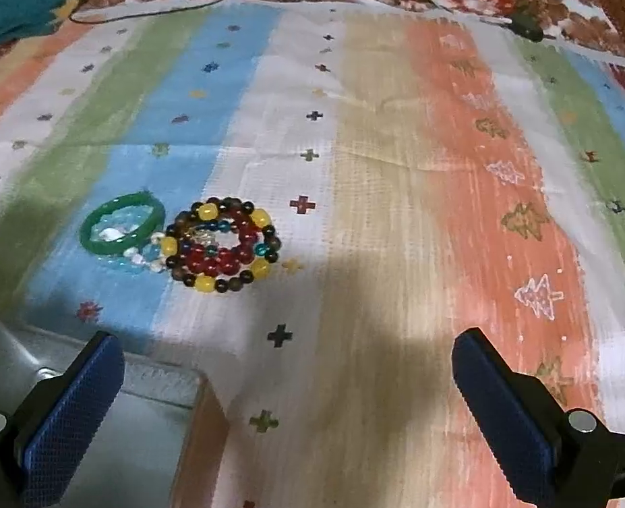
Prompt: Locate any beads with one point.
Response: column 224, row 254

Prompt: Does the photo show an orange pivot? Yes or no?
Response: no

